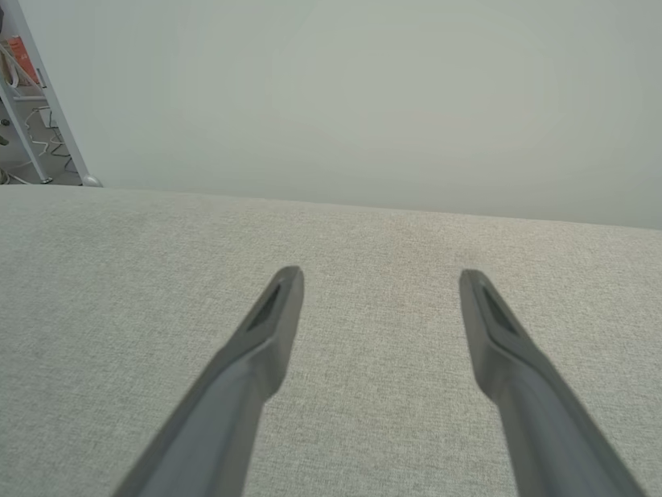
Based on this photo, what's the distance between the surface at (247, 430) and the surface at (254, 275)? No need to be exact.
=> 11 inches
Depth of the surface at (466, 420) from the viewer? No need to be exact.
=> 9 inches
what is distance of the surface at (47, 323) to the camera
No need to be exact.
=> 13 inches
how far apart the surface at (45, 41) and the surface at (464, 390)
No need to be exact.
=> 34 inches
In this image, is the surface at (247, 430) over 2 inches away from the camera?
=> yep
